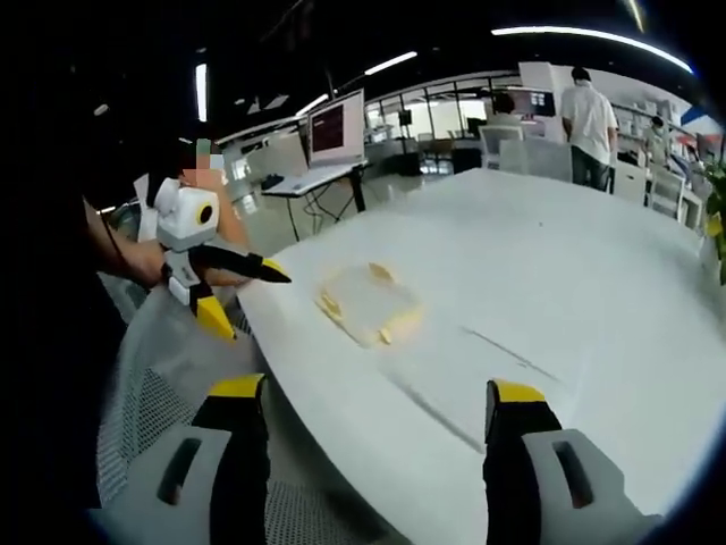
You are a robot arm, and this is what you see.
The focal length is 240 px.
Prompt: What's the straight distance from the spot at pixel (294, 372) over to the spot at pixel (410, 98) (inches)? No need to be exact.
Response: Approximately 231 inches

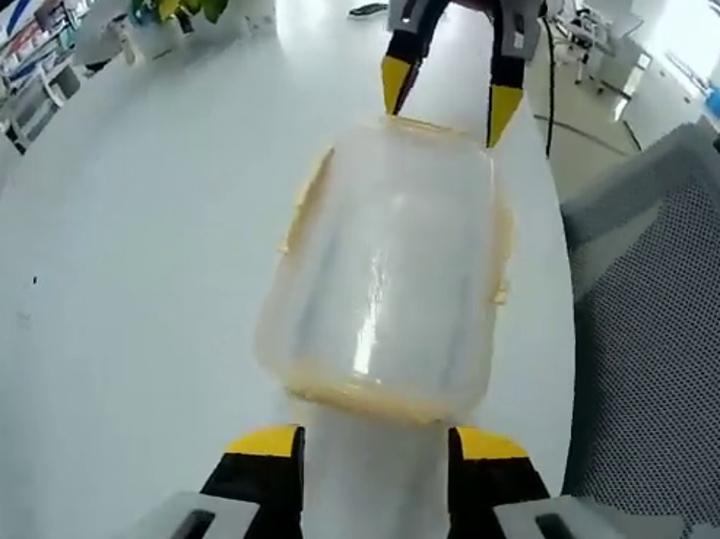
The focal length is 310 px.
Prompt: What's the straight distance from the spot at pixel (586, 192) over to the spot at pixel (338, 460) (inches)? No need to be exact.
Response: Approximately 12 inches

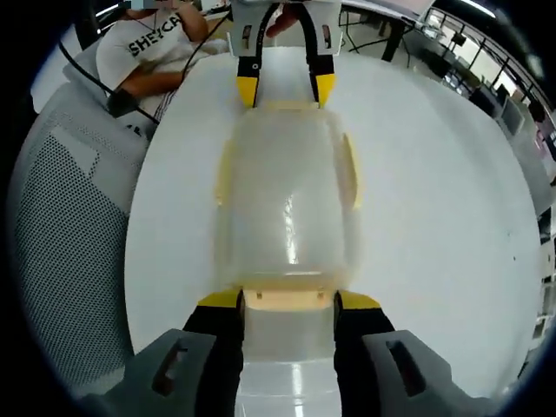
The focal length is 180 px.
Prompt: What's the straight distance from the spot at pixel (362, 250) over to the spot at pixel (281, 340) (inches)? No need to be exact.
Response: Approximately 4 inches

